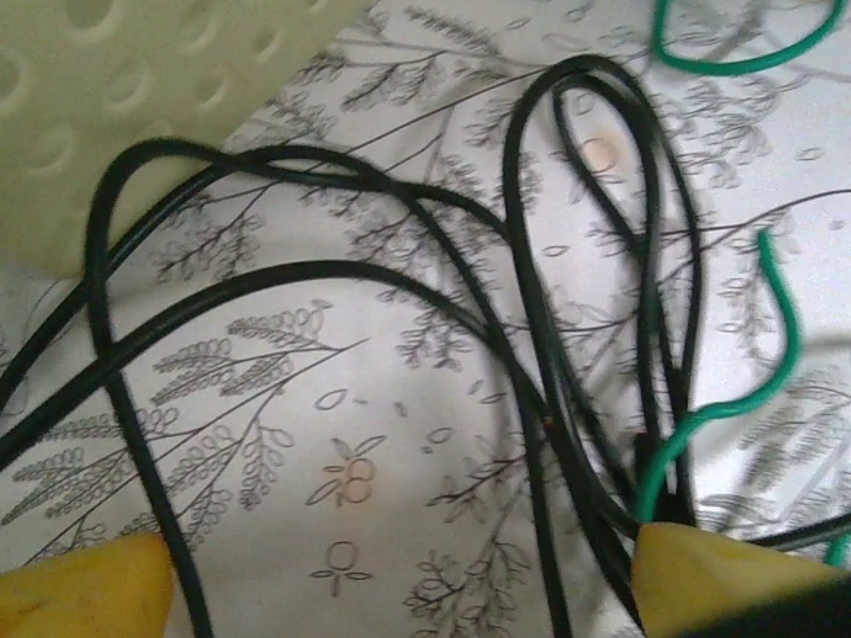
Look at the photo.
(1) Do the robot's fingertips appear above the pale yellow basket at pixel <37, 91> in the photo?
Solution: No.
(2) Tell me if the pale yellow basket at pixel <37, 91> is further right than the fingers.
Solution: No.
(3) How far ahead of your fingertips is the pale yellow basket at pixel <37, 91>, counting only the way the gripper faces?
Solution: 7 mm.
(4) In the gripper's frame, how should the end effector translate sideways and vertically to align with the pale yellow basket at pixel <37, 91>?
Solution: Left 45 mm and up 70 mm.
